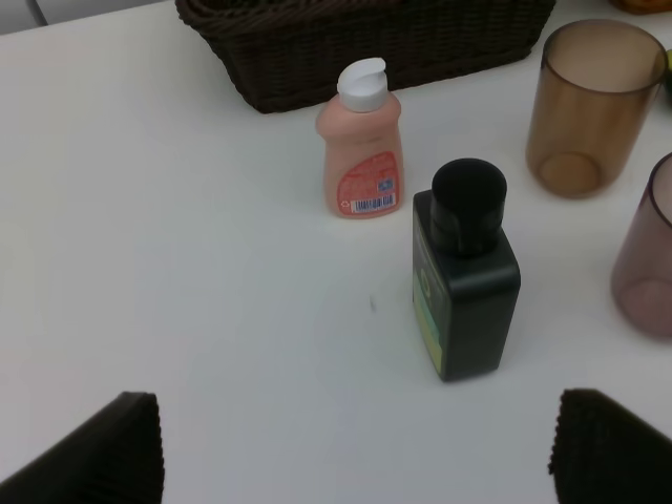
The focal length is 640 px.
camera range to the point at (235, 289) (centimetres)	42.7
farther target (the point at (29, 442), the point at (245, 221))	point at (245, 221)
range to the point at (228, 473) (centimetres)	35.6
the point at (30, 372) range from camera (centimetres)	40.0
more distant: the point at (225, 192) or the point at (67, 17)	point at (67, 17)
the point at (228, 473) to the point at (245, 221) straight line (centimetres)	17.8
